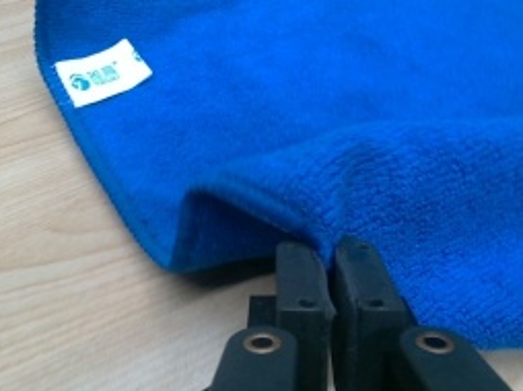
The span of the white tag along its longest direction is 3.4 centimeters.
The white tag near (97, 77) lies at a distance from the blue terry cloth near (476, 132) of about 14.5 centimeters.
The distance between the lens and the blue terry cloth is 13.5 centimeters.
